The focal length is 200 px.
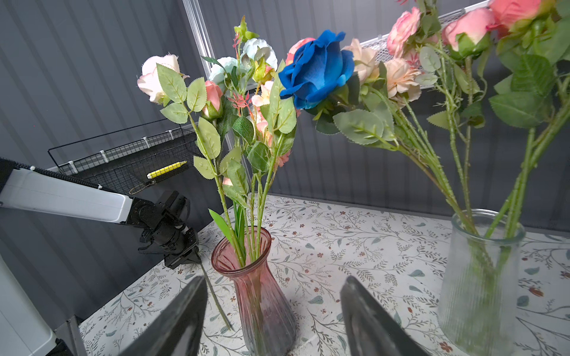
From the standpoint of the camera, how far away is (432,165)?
10.56 inches

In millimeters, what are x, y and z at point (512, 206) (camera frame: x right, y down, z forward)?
(299, 39, 251)

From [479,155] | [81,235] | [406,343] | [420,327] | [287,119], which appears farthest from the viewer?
[81,235]

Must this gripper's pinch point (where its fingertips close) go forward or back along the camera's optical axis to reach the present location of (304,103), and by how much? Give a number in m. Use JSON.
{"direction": "forward", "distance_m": 0.116}

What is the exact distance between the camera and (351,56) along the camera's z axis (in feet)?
0.614

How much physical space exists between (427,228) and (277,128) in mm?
528

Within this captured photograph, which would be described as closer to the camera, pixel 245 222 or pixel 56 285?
pixel 245 222

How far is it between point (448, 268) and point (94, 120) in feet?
2.954

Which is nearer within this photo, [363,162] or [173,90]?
[173,90]

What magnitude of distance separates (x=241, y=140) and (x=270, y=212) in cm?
48.2

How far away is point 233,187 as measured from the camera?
1.123 feet

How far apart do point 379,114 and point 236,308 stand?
1.594 ft

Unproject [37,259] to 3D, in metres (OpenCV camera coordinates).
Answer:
(-0.625, 0.213, 0.525)

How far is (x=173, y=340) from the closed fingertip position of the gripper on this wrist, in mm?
45

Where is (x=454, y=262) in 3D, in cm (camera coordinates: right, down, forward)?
(26.0, 12.1, 28.8)

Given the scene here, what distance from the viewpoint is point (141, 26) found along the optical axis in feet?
2.247

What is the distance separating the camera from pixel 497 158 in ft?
1.546

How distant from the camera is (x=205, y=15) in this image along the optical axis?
80.7cm

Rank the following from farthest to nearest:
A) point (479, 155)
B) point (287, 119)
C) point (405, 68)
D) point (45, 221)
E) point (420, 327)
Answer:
point (45, 221) > point (479, 155) > point (420, 327) > point (405, 68) > point (287, 119)

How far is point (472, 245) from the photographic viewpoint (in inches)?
10.18

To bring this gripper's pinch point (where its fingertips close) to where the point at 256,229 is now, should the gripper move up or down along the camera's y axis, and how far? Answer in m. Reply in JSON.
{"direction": "down", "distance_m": 0.040}

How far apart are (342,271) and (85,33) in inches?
36.94

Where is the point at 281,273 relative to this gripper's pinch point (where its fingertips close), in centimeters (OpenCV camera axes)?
(1.8, 19.7, 43.5)

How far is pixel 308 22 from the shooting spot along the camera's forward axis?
23.15 inches

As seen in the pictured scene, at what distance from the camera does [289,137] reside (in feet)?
0.901

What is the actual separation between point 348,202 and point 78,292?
2.973ft

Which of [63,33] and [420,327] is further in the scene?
[63,33]
